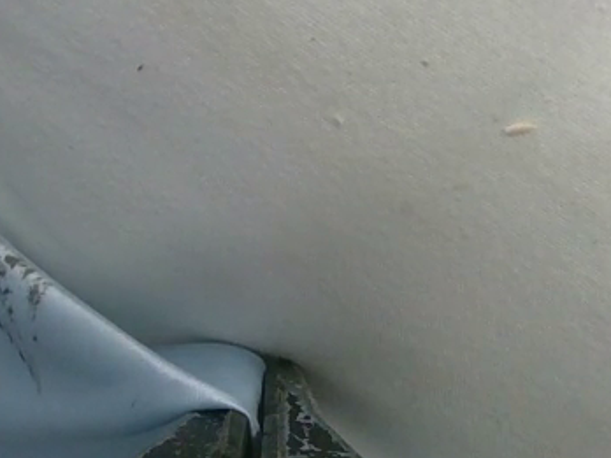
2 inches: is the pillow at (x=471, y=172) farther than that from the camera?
Yes.
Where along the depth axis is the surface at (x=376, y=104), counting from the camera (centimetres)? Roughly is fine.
12
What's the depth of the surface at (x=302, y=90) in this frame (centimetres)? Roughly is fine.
12
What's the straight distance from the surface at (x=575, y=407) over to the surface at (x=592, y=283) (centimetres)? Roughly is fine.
2
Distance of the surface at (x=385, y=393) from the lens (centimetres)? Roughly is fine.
13
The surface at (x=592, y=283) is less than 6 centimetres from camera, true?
No.
